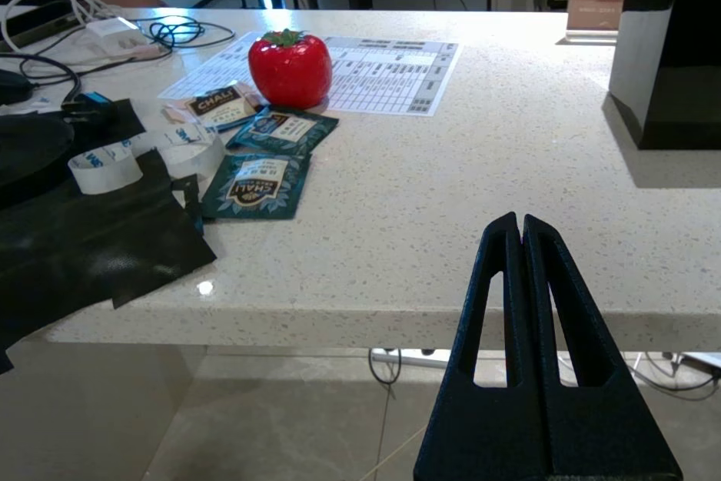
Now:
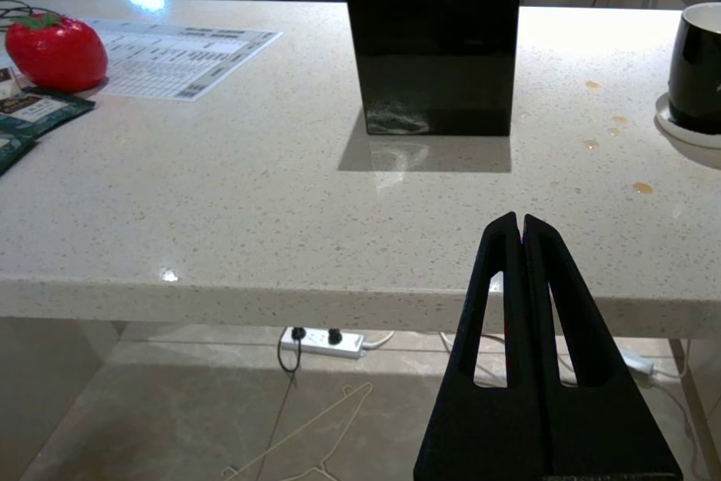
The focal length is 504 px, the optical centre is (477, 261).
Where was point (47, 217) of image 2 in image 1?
[380, 242]
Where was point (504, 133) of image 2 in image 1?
out of view
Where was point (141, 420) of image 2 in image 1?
[244, 436]
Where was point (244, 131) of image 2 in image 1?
[509, 147]
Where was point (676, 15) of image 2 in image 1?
out of view
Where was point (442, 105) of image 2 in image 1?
out of view
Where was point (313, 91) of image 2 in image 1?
[545, 105]
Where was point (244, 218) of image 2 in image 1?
[583, 239]
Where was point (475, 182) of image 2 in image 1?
out of view
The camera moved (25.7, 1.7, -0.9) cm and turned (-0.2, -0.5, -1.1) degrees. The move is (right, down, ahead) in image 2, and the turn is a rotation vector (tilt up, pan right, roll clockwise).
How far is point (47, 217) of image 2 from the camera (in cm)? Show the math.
Same point in image 1: (380, 242)
Lens distortion: small
Corrected for the turn = (380, 242) rotated by (0.2, 0.5, 1.1) degrees = (385, 238)
Disparity in x = 385 - 47 = 338 px
Pixels from centre = 385 - 477 = -92 px
Depth = (focal length * move right - pixels from centre * move ahead) / disparity = (504 * 25.7 - (-92) * (-0.9)) / 338 = (12952.8 - 82.8) / 338 = 12870 / 338 = 38.1 cm
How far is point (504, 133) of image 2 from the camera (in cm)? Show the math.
Same point in image 1: out of view, so can't triangulate
Depth: about 46.9 cm
